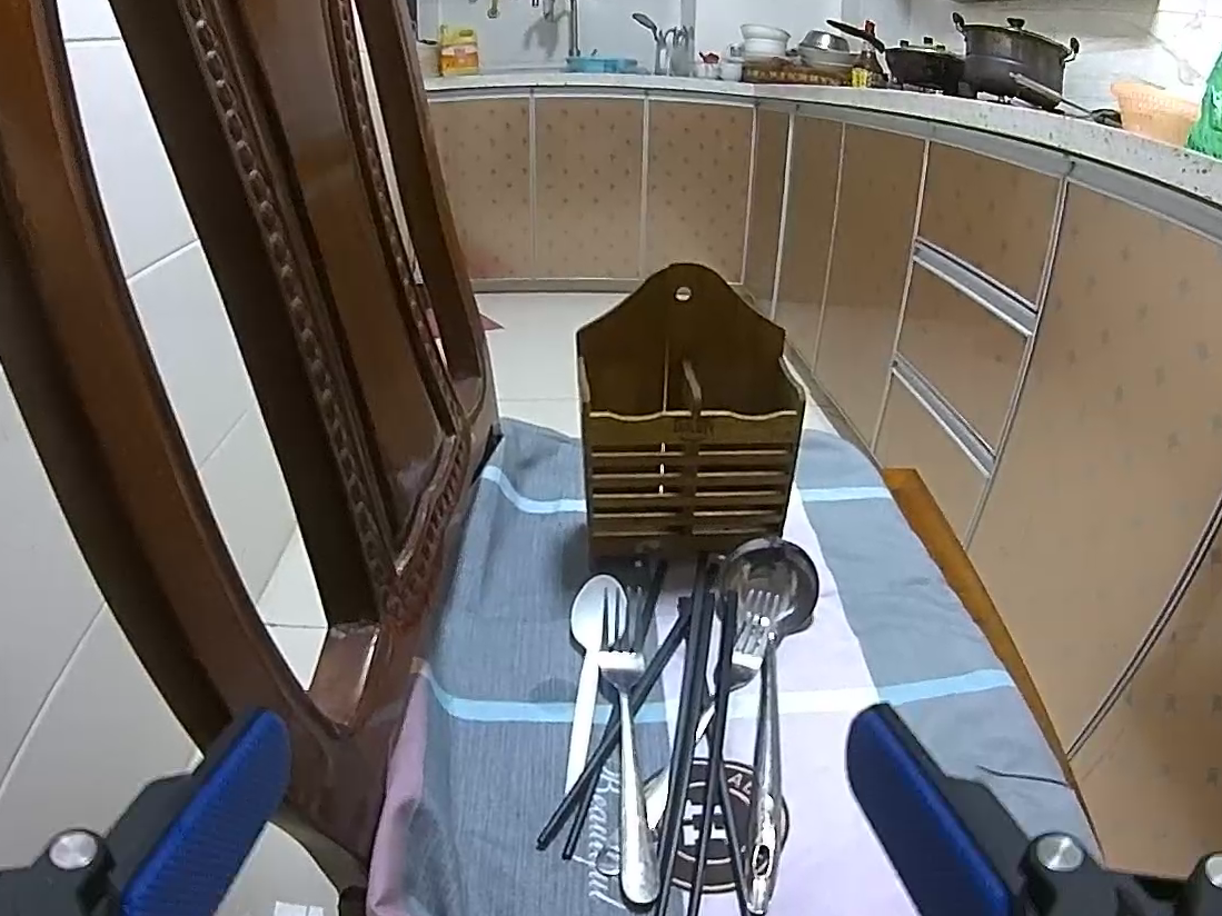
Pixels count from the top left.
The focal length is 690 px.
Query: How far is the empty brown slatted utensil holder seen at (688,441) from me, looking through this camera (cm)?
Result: 41.8 centimetres or so.
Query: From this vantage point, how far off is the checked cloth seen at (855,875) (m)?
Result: Close to 0.273 metres.
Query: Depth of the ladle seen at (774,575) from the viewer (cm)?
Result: It's roughly 41.8 centimetres from the lens.
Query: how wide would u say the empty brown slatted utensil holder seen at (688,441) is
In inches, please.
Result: It measures about 5.5 inches.
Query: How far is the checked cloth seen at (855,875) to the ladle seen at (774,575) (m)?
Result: Somewhere around 0.198 metres.
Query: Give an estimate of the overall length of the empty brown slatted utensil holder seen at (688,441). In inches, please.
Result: Maybe 8.0 inches.
